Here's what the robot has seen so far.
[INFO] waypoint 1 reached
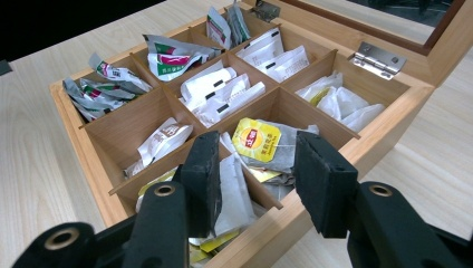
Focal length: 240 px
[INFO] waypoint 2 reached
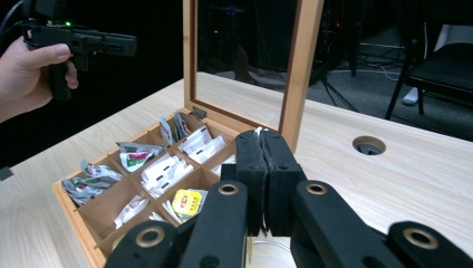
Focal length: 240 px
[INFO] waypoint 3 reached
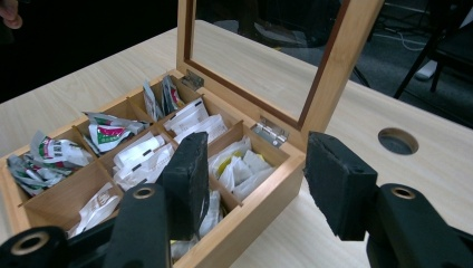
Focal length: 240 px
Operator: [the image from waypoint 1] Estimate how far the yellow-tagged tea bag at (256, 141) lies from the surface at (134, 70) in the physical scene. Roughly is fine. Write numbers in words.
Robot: one hundred fifty-six millimetres
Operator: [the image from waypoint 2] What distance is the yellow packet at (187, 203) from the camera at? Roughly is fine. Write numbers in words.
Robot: two hundred eighty-four millimetres
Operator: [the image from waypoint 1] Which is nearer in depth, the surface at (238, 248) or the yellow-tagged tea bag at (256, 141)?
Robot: the surface at (238, 248)
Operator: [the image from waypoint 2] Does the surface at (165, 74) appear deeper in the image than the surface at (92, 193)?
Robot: yes
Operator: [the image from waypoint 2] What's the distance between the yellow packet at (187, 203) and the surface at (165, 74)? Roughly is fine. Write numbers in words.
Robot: one thousand twenty-one millimetres
